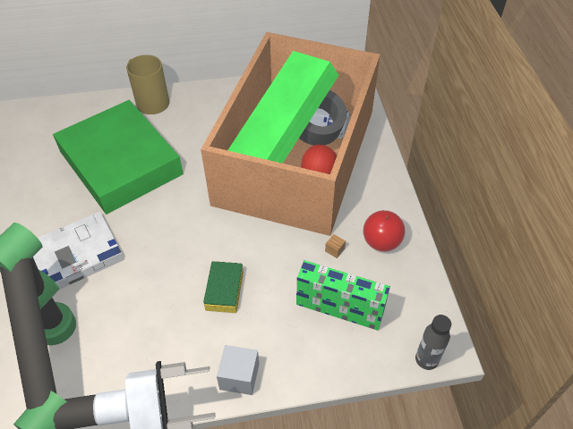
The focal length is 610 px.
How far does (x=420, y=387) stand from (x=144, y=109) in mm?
876

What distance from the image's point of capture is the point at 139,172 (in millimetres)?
1267

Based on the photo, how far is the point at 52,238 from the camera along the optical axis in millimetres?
1207

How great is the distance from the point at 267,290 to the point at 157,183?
349mm

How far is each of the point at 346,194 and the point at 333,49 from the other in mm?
320

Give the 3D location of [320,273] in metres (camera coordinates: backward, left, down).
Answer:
(-1.069, -0.060, 0.102)

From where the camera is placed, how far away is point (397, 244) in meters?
1.17

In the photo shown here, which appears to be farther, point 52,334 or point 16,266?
point 52,334

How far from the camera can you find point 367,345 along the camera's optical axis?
3.571 feet

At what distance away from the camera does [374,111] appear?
1.46 meters

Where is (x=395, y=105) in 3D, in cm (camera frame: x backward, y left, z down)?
(-256.4, -45.8, -46.1)

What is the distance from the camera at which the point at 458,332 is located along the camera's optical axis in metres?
1.10

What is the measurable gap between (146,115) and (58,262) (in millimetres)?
440

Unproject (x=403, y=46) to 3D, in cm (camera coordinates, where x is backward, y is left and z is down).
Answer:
(-280.7, -53.8, -77.7)

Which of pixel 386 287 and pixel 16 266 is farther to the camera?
pixel 386 287

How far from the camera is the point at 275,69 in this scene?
1430mm

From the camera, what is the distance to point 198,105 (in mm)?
1473

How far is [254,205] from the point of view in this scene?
1.23 metres

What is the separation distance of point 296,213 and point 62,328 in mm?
476

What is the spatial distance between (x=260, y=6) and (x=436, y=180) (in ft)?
2.18
